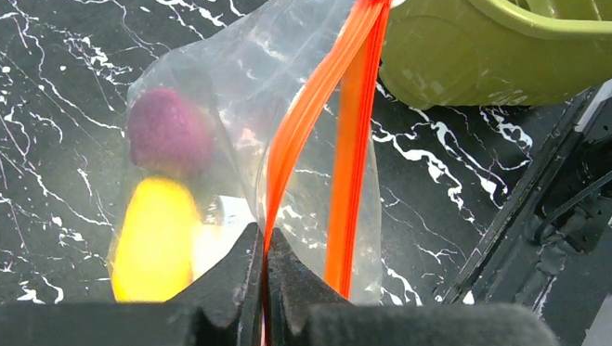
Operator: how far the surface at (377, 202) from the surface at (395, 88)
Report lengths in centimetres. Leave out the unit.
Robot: 12.4
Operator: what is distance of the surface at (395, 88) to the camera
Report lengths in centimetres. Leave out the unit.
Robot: 43.0
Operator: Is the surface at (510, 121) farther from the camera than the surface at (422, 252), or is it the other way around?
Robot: surface at (510, 121)
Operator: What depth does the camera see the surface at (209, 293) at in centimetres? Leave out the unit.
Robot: 8.3
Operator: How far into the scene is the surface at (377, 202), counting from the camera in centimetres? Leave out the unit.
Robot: 39.4
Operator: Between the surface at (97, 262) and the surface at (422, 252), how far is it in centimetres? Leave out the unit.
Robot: 29.4
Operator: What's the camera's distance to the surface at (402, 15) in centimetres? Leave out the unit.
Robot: 37.2
